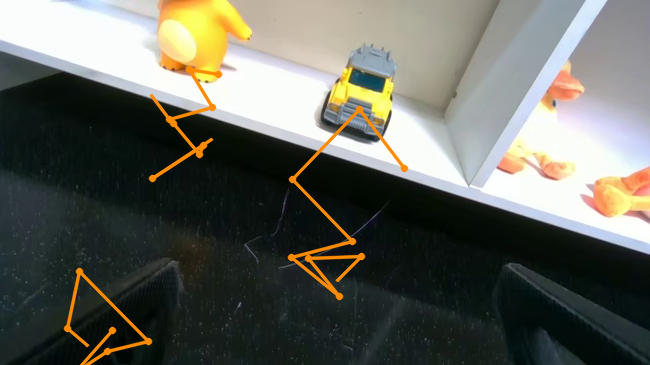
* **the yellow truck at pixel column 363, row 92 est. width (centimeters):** 5.3
